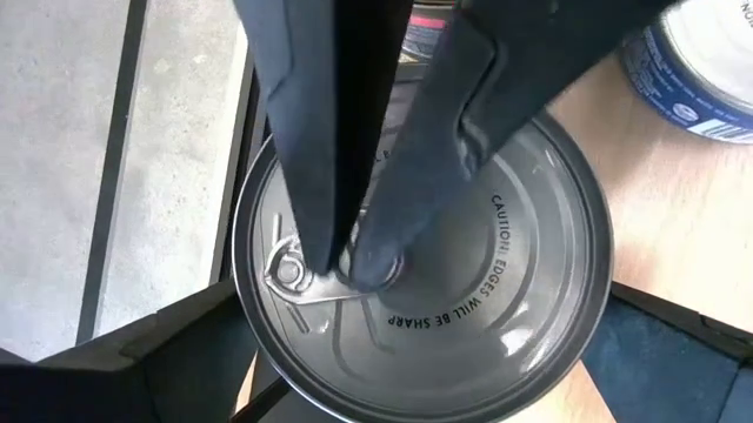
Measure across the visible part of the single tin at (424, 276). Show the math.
Physical span ~ 8.1 cm
Edge pixels: (239, 295), (611, 258)
Apparent span = sqrt((611 - 239)**2 + (295 - 258)**2) = 374 px
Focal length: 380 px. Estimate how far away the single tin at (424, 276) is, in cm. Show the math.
Depth = focal length * physical span / apparent span = 380 * 8.1 / 374 = 8.2 cm
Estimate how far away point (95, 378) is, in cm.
4.9
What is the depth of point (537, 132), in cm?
8.5
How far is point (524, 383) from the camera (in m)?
0.08
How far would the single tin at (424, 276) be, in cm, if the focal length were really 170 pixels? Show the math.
Depth = focal length * physical span / apparent span = 170 * 8.1 / 374 = 3.7 cm
